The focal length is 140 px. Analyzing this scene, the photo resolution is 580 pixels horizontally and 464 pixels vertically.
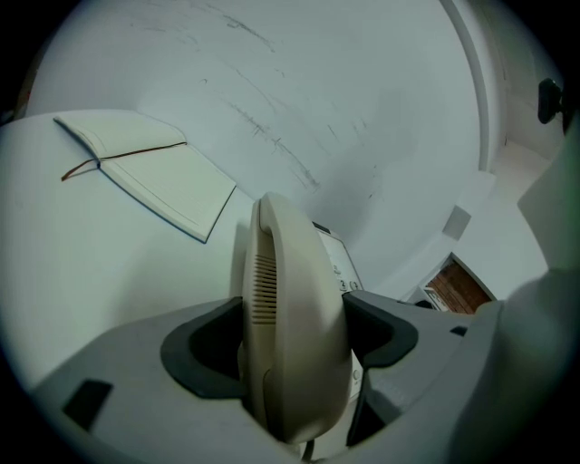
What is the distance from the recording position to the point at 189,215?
0.13m

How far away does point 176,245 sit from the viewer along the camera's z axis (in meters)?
0.10

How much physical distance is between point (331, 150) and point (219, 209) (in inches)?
11.66

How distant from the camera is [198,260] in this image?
0.12m

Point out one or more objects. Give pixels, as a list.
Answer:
- handset [293, 308]

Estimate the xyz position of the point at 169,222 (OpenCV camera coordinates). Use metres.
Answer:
(-0.119, -0.009, 0.108)

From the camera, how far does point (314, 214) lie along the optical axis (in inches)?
15.98

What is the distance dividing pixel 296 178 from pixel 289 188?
30mm

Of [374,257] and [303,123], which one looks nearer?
[303,123]

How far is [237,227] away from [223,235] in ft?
0.14

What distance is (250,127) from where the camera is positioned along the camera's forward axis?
0.809 ft

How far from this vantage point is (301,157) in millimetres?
307

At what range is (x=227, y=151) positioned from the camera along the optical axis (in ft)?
0.86

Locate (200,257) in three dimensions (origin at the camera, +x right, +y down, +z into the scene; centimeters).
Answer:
(-8.8, 2.6, 11.9)

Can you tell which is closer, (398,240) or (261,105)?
(261,105)

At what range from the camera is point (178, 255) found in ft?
0.33

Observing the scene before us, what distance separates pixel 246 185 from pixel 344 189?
27.5 centimetres

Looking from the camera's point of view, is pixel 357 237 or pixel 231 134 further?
pixel 357 237
